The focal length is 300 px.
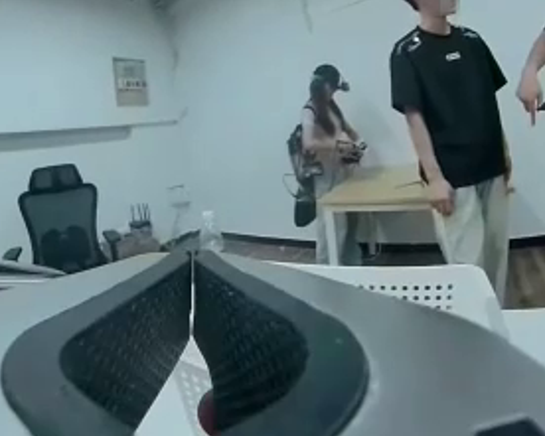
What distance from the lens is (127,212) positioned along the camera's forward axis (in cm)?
300.7

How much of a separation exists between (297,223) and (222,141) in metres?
1.362

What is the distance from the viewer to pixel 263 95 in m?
2.806

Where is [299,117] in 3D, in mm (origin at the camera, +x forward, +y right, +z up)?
(2724, 273, 906)

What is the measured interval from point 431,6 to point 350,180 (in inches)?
52.40

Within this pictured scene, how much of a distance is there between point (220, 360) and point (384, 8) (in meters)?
2.729

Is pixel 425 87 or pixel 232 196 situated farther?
pixel 232 196

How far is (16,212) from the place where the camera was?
2034 mm

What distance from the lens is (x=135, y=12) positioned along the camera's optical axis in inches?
103.55

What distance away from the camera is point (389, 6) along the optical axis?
202.2cm

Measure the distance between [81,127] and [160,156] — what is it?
105.0 centimetres

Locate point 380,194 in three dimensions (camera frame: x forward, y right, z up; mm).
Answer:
(1772, 613, 113)

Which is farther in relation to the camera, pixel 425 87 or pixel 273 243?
pixel 273 243

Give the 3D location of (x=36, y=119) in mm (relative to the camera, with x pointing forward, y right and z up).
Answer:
(1998, -2041, 734)

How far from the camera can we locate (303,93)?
262.2 centimetres

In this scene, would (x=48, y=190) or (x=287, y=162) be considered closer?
(x=48, y=190)

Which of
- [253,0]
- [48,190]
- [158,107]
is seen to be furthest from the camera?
[158,107]

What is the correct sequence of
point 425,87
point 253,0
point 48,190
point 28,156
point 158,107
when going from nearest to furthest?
point 425,87
point 48,190
point 28,156
point 253,0
point 158,107

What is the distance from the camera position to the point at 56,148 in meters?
2.233

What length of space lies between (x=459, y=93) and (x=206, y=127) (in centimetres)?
269.6

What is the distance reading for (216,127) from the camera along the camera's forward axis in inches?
125.91

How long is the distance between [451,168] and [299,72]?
1.838 meters

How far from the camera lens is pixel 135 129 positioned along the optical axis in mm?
2938
